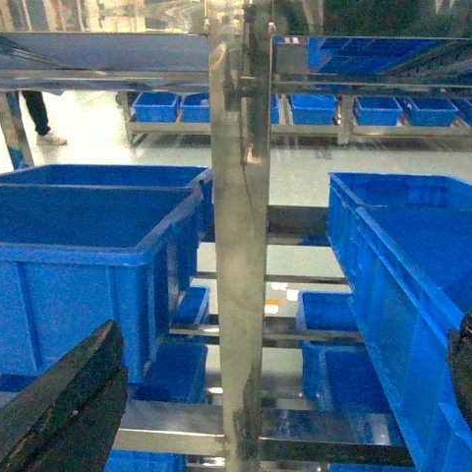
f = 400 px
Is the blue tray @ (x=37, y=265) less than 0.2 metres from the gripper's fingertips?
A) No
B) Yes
A
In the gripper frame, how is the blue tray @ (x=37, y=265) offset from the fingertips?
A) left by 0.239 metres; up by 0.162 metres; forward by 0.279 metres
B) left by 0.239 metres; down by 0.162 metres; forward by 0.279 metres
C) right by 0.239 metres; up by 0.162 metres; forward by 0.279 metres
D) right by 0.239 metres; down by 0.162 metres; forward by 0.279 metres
B
